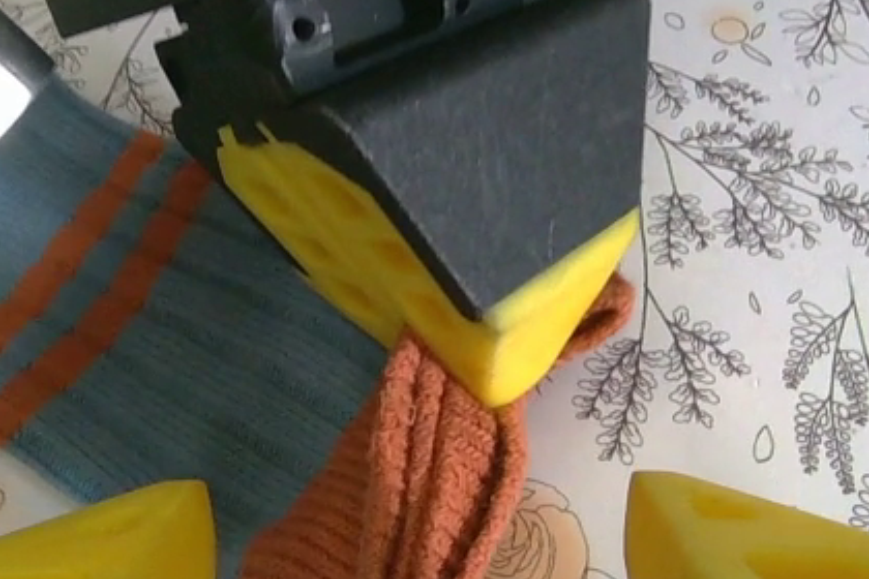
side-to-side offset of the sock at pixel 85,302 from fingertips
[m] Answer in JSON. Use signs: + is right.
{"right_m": -0.072}

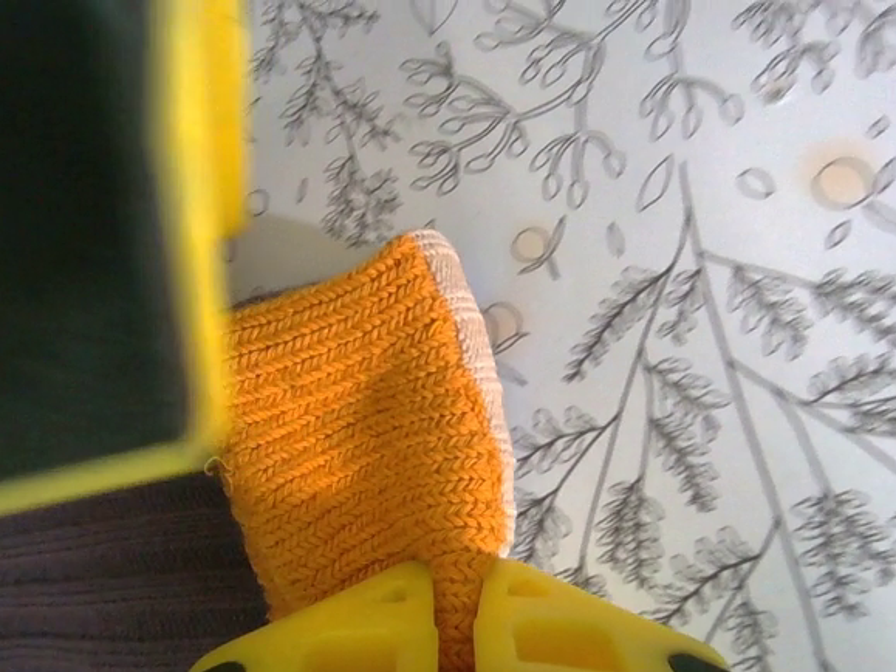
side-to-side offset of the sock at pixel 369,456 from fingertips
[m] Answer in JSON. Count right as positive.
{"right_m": -0.014}

